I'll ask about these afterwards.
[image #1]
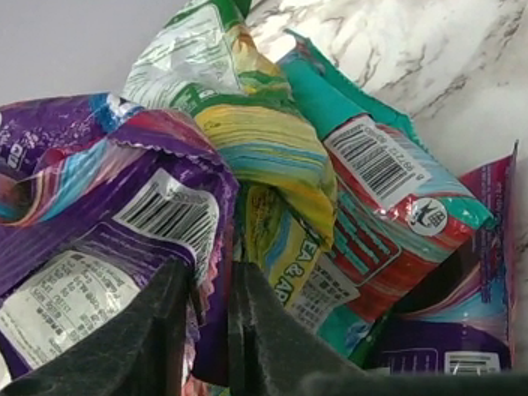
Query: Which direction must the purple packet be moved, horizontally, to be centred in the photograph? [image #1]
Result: Right.
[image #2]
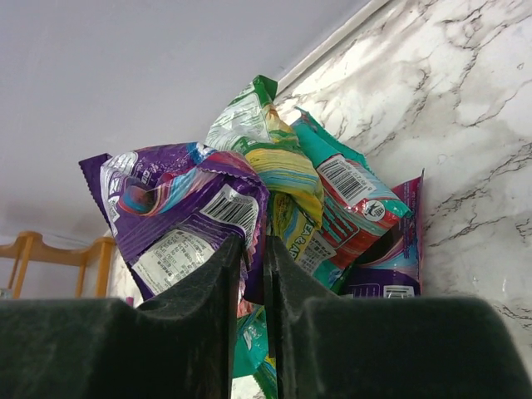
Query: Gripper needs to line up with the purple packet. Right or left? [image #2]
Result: Left.
